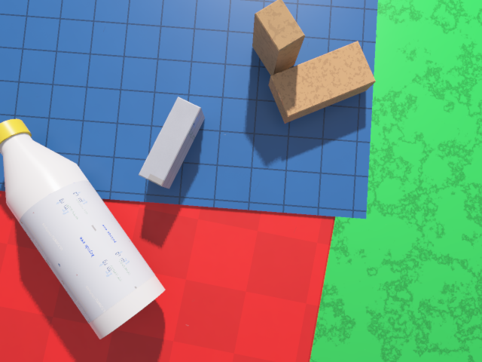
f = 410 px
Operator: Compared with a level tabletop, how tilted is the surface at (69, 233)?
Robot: approx. 10 degrees
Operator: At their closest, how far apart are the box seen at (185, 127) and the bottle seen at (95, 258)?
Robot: approx. 0.04 meters
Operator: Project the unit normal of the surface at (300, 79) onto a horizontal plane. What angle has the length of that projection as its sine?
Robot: approx. 0 degrees
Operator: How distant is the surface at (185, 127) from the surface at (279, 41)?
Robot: approx. 0.10 meters
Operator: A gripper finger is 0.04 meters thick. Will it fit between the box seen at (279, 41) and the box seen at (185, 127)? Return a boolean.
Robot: true
